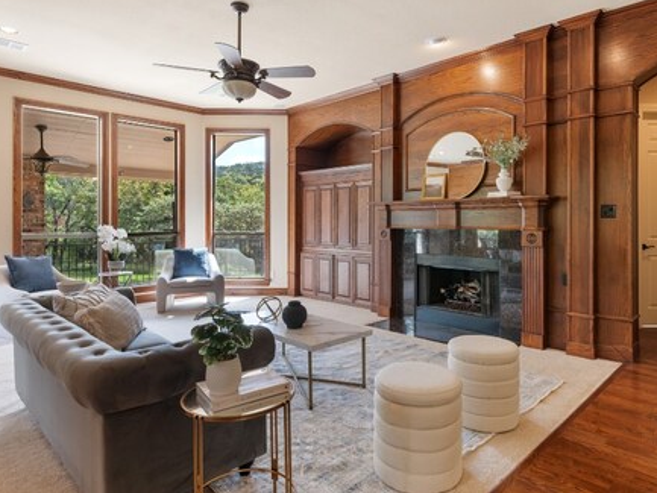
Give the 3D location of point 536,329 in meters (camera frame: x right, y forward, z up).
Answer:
(2.00, 4.33, -0.80)

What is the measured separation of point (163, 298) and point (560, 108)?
16.9 ft

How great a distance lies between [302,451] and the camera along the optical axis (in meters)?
2.54

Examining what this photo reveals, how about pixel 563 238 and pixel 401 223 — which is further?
pixel 401 223

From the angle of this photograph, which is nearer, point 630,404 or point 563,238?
point 630,404

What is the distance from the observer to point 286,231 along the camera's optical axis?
24.5 ft

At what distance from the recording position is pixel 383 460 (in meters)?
2.22

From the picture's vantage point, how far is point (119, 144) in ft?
22.2

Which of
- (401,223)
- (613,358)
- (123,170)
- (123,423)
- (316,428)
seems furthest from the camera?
(123,170)

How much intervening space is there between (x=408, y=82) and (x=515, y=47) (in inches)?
55.8

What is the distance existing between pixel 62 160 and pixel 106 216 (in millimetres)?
911

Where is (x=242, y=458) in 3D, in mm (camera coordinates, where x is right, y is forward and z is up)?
(-406, 2285, -1011)

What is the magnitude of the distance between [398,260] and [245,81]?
3079mm

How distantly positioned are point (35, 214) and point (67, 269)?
818 millimetres

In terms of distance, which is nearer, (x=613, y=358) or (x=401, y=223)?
(x=613, y=358)

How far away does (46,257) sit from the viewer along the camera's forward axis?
18.4 feet

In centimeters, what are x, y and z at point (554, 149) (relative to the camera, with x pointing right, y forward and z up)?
(216, 421, 93)

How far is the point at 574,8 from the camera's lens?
12.1 ft

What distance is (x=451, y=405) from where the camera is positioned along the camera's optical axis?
2.15 metres

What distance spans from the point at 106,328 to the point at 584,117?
4.10 meters

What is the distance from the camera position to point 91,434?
1.93 meters

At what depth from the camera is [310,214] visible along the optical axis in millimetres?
7222

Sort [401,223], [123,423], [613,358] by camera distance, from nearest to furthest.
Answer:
[123,423] < [613,358] < [401,223]
